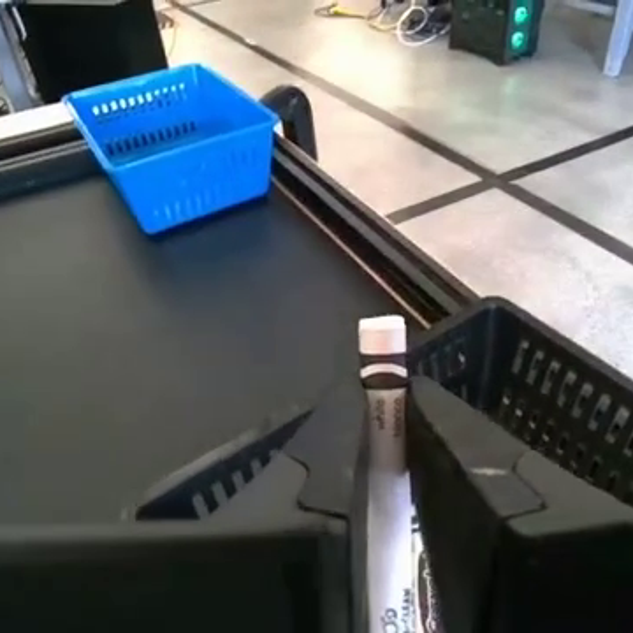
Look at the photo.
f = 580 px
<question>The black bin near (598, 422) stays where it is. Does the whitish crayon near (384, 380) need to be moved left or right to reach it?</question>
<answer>Right.</answer>
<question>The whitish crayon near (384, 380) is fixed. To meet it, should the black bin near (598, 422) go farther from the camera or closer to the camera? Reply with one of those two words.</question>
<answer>Closer.</answer>
